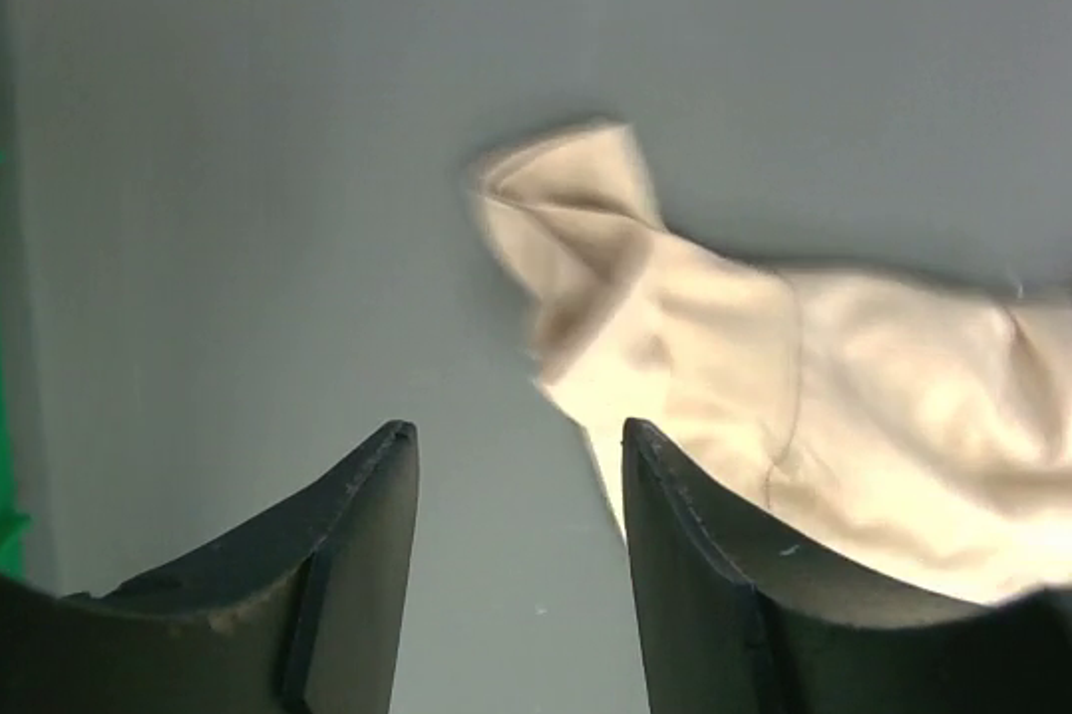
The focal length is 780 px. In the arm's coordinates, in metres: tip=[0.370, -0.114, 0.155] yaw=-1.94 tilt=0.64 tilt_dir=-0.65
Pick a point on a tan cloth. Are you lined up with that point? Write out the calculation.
Tan cloth: pixel (943, 436)
Spot straight below the gripper: (447, 296)
Offset right in the picture ≈ 0.209 m
Offset up in the picture ≈ -0.069 m
Picture right, in the arm's axes = (cos(yaw), sin(yaw)) = (cos(-1.94), sin(-1.94)) = (-0.361, -0.933)
Picture up, in the arm's axes = (-sin(yaw), cos(yaw)) = (0.933, -0.361)
Move = offset right × picture right + offset up × picture up = 0.209 × (-0.361, -0.933) + (-0.069) × (0.933, -0.361) = (-0.140, -0.170) m
Target = tip + move = (0.370, -0.114) + (-0.140, -0.170) = (0.230, -0.284) m
Distance to move = √((-0.140)² + (-0.170)²) = 0.220 m
Lined up (within 0.02 m)? 0.220 ≥ 0.02, so no
